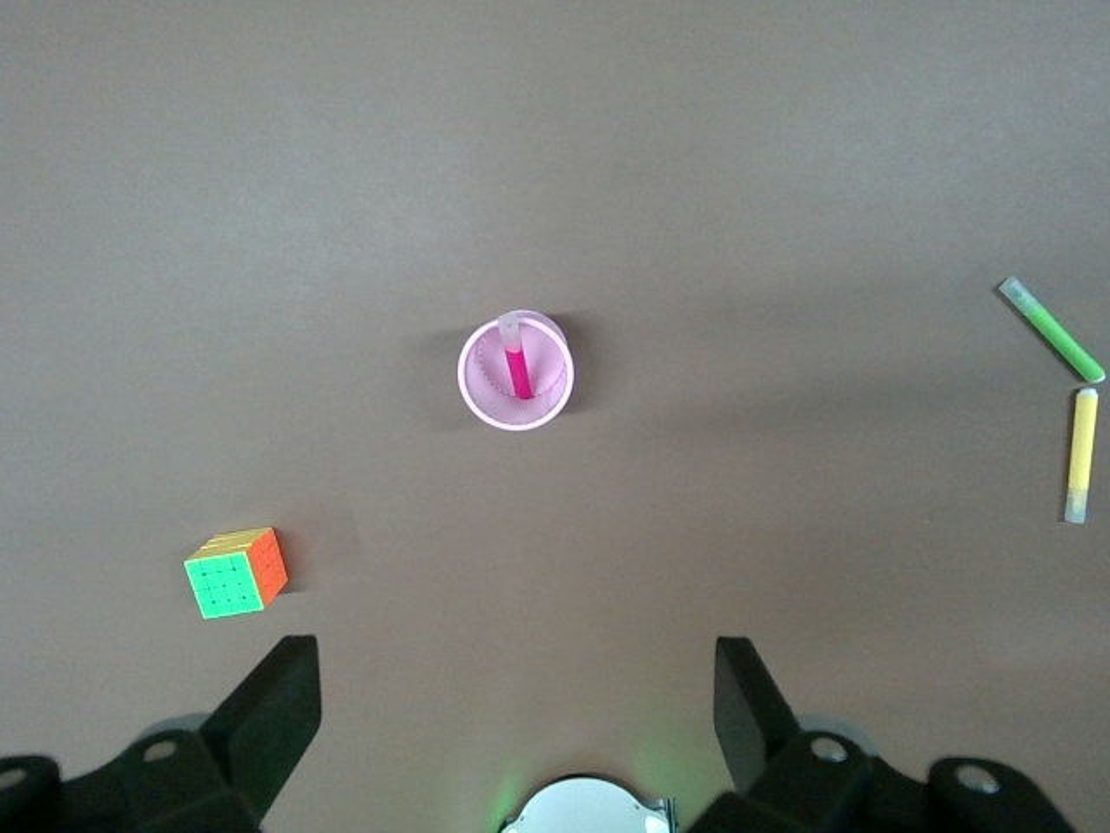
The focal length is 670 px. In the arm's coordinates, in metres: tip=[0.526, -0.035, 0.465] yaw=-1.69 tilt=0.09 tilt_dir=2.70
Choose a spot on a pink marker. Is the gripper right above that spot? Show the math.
Pink marker: at (510, 321)
Where the gripper would land: (564, 401)
Offset right in the picture ≈ -0.037 m
Offset up in the picture ≈ 0.077 m
Picture right, in the arm's axes = (cos(yaw), sin(yaw)) = (cos(-1.69), sin(-1.69)) = (-0.119, -0.993)
Picture up, in the arm's axes = (-sin(yaw), cos(yaw)) = (0.993, -0.119)
Move = offset right × picture right + offset up × picture up = -0.037 × (-0.119, -0.993) + 0.077 × (0.993, -0.119) = (0.081, 0.028) m
New position = tip + move = (0.526, -0.035) + (0.081, 0.028) = (0.607, -0.007) m
Distance to move = √(0.081² + 0.028²) = 0.086 m
Lined up (within 0.02 m)? 0.086 ≥ 0.02, so no
